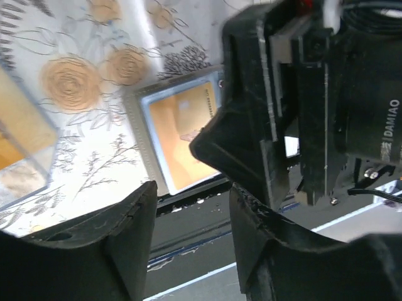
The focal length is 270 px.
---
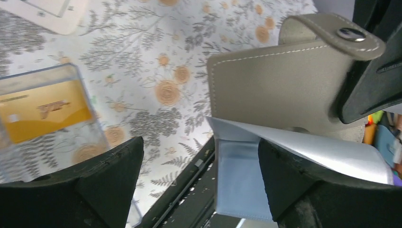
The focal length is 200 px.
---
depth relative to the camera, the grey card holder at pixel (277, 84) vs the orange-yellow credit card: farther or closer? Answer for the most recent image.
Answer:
Closer.
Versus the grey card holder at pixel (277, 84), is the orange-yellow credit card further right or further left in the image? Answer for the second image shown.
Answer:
Left.
